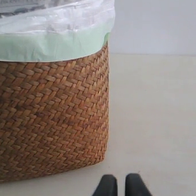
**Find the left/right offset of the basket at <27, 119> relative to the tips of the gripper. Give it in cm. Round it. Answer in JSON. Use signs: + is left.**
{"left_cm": 9}

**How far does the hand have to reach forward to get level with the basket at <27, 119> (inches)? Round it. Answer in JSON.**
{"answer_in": 6}

